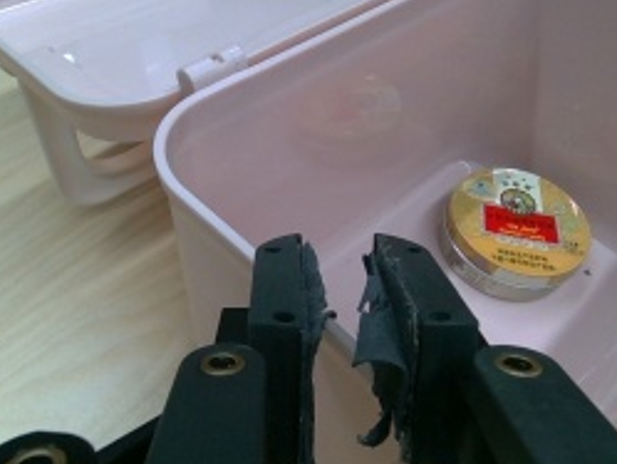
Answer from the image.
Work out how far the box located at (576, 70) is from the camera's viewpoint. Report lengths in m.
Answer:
0.255
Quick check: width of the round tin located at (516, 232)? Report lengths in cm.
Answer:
6.8
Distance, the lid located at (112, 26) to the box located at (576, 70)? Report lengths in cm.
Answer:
21.7
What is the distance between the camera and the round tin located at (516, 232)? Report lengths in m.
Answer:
0.261
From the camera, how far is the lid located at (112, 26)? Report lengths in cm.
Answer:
24.1
